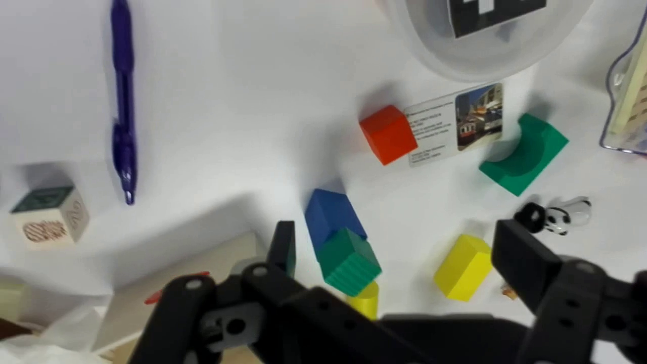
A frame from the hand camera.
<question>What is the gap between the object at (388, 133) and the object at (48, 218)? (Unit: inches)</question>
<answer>8.1</answer>
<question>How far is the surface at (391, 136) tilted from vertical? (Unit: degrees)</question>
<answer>83</answer>
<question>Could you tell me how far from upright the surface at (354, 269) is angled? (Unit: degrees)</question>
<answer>78</answer>
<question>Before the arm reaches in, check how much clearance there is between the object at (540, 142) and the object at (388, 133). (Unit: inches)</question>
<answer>3.4</answer>
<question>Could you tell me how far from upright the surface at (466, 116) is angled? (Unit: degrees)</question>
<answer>88</answer>
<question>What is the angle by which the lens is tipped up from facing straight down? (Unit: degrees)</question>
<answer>32</answer>
